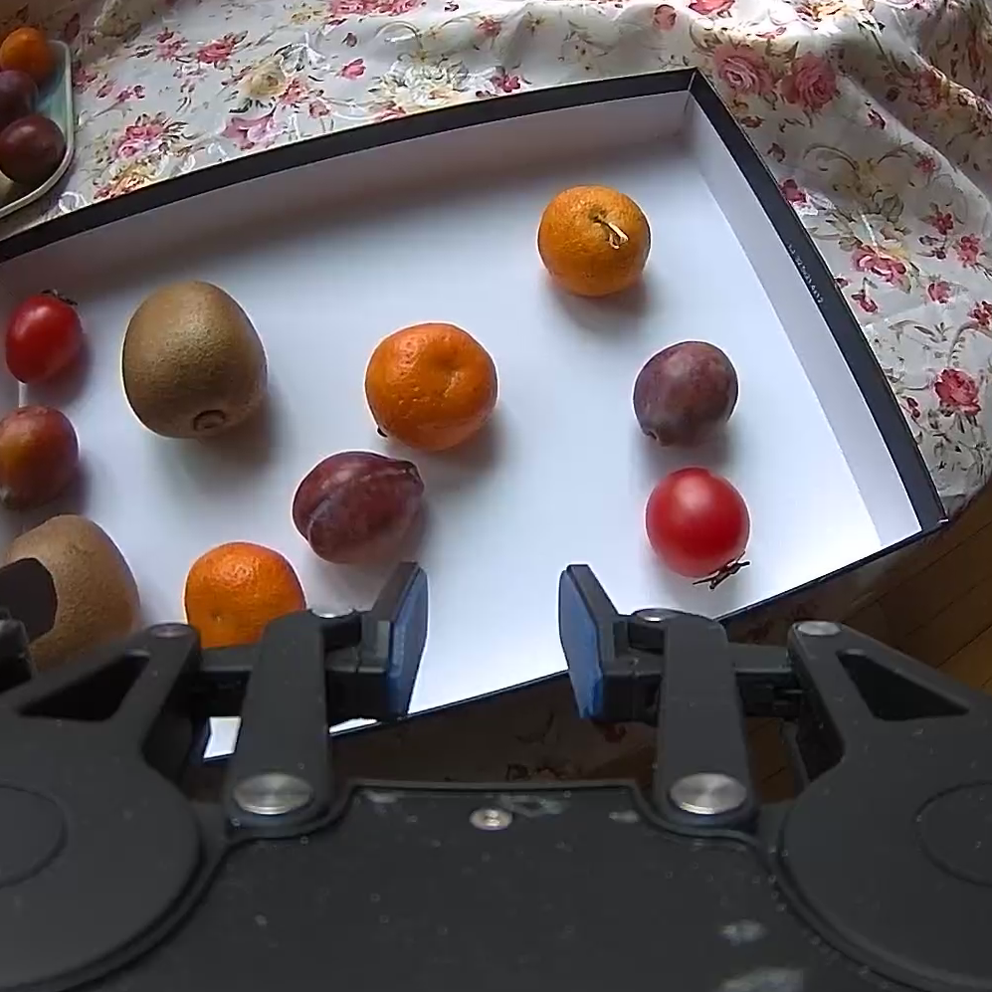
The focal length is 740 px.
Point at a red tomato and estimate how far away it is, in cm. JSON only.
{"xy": [697, 521], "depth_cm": 22.0}
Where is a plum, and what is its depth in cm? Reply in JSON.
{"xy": [357, 504], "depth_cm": 21.7}
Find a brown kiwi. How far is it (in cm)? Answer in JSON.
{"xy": [79, 574], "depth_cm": 19.7}
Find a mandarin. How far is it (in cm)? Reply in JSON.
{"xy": [243, 594], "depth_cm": 20.1}
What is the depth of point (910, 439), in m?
0.216
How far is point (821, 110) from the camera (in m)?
0.288
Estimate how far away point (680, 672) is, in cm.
7.9
